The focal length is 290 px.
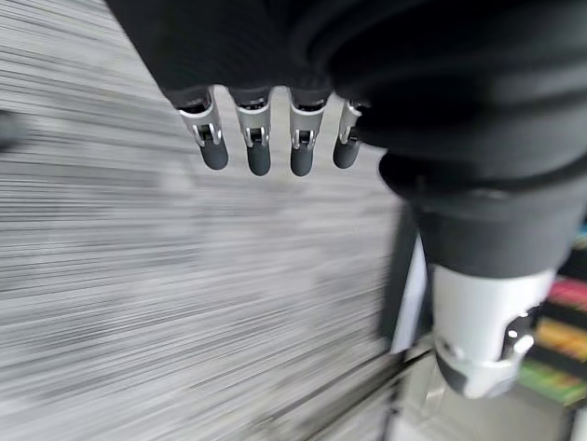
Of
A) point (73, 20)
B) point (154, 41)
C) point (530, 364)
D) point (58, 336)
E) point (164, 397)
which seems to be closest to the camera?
point (154, 41)

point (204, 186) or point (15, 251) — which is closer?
point (15, 251)

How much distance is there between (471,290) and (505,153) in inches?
1.18

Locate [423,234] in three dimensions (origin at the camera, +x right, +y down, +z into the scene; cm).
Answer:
(3.2, 0.4, 7.2)

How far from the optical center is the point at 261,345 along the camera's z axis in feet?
2.98

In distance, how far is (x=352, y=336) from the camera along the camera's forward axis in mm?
1280

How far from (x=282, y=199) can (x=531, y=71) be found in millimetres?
788

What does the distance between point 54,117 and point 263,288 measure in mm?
600

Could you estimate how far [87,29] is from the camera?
490 millimetres

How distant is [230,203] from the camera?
722 mm

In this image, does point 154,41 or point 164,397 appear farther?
point 164,397

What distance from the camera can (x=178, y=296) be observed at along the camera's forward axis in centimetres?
68.7

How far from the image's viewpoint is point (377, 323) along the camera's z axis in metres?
1.31

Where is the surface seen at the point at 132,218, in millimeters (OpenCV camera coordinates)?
(-320, -3, 588)

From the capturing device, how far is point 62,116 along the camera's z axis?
0.49m

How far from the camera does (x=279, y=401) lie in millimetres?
1046

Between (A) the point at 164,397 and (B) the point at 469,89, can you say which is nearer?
(B) the point at 469,89

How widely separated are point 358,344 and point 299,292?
0.57m

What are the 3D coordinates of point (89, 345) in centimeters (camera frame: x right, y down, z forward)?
(-41.3, 25.4, 58.7)

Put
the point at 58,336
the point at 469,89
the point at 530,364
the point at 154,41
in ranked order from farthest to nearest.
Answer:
the point at 530,364 → the point at 58,336 → the point at 154,41 → the point at 469,89

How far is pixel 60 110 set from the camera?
489 mm

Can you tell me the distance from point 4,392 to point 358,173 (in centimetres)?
102.0

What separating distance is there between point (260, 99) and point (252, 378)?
3.193 feet
